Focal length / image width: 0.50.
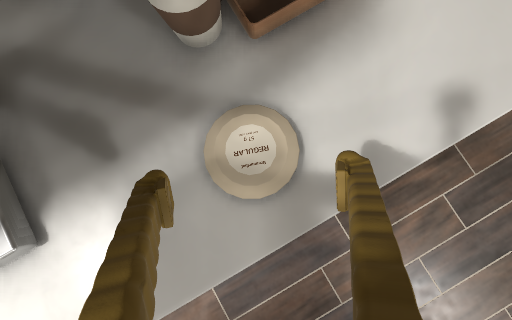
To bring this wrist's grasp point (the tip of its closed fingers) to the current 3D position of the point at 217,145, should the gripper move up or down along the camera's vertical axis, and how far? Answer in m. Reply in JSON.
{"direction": "up", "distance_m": 0.035}

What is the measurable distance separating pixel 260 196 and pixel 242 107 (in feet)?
0.333

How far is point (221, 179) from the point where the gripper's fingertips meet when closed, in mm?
64

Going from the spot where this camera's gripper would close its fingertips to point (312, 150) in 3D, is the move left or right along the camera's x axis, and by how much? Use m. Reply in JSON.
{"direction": "right", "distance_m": 0.067}

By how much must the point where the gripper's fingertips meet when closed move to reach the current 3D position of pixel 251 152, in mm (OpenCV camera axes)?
(-2, -27, 52)

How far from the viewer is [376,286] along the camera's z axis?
84 mm

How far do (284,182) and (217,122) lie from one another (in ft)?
0.329

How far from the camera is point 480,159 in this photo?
3.746 ft

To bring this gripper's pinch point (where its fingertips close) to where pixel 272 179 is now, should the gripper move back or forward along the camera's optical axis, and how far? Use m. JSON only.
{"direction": "forward", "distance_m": 0.048}

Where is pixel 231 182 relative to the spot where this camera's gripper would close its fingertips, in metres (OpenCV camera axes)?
(-0.024, 0.005, 0.050)

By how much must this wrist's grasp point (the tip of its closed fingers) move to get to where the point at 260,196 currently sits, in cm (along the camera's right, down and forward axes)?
(0.7, 2.0, 5.3)

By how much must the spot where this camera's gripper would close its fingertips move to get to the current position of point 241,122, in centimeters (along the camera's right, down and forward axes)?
(-1.3, -6.0, 5.7)

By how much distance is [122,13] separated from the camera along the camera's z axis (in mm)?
334

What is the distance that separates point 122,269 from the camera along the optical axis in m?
0.106

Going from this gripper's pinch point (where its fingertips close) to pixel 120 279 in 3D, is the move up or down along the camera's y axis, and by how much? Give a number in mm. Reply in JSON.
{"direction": "down", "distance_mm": 27}

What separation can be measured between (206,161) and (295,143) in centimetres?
10.0

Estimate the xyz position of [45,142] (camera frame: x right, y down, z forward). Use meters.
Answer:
(-0.253, -0.021, 0.317)

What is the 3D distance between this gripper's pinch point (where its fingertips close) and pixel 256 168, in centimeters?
5.1

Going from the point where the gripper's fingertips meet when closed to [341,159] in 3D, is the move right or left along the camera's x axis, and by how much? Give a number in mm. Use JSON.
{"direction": "right", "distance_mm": 71}

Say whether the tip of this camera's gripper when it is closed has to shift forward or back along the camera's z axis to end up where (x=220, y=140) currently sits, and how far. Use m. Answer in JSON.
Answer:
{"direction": "forward", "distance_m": 0.055}
